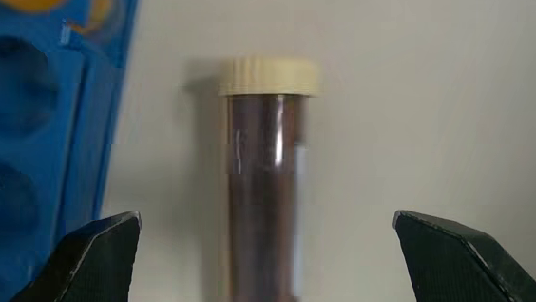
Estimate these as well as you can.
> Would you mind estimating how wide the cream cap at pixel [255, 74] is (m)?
0.012 m
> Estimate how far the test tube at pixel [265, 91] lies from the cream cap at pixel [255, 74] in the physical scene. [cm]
0.7 cm
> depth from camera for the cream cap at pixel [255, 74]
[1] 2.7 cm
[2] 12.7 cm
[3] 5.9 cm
2
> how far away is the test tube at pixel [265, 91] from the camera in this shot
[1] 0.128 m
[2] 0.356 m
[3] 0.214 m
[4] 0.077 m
1
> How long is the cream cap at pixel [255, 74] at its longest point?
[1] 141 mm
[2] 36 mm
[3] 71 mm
2
